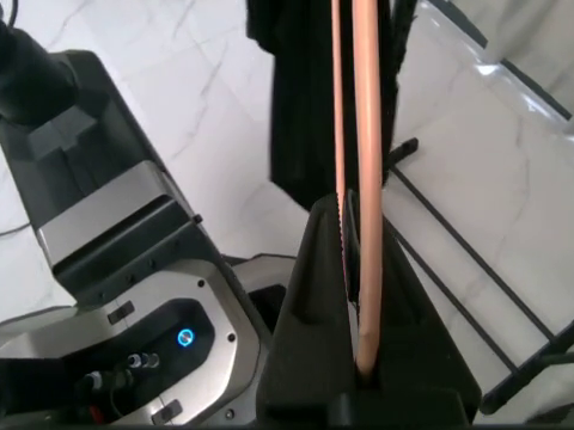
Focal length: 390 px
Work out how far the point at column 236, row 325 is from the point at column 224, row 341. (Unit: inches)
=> 0.7 inches
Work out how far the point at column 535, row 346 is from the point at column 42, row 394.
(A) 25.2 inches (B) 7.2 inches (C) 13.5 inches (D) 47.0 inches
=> D
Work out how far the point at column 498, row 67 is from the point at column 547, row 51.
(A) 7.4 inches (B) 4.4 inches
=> A
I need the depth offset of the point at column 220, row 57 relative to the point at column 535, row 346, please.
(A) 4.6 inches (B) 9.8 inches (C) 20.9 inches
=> C
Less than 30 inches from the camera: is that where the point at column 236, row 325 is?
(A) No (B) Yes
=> B
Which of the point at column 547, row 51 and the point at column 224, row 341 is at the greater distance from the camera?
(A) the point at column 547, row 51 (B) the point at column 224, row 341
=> A
